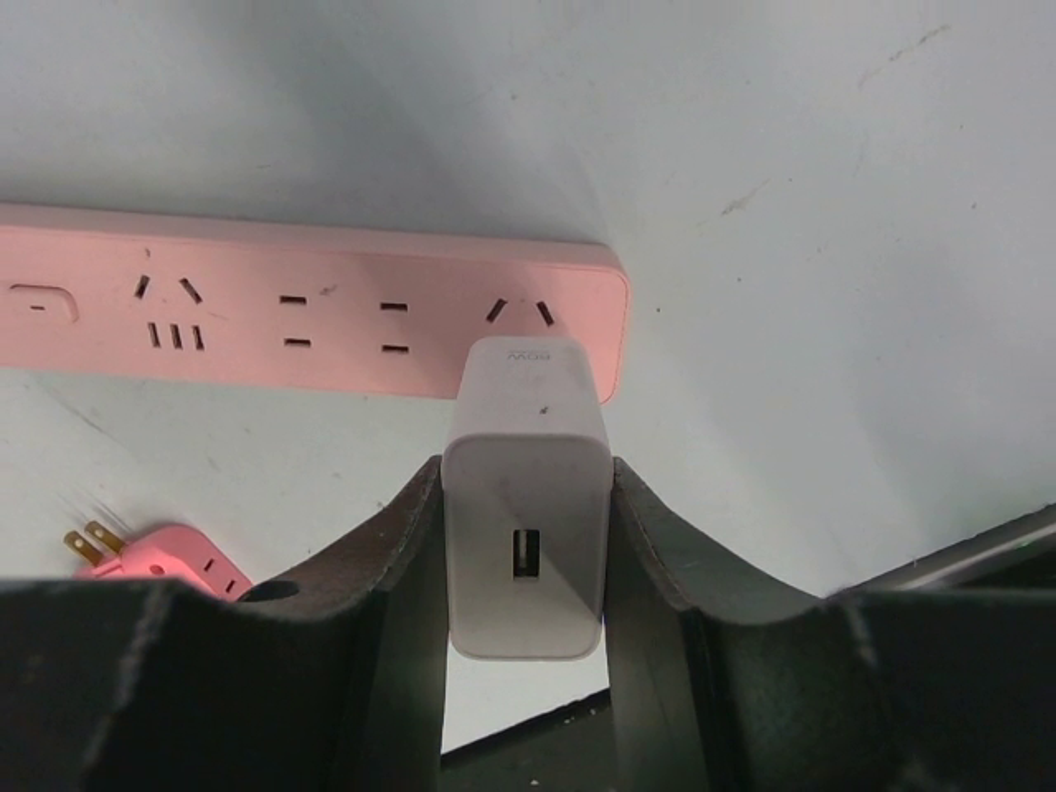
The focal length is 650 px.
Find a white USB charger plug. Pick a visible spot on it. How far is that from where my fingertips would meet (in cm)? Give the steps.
Where the fingertips would meet: pixel (530, 473), depth ≈ 14.9 cm
White USB charger plug: pixel (525, 513), depth ≈ 11.8 cm
Ahead = object depth - fingertip depth = 11.8 - 14.9 = -3.1 cm
Right of the fingertips ≈ -0.1 cm
Down from the fingertips ≈ 0.4 cm
Total distance = sqrt(ahead^2 + right^2 + down^2) = sqrt((-3.1)^2 + (-0.1)^2 + 0.4^2) = 3.1 cm
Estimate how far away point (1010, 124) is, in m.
0.177
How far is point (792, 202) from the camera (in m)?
0.189
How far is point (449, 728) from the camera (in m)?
0.309
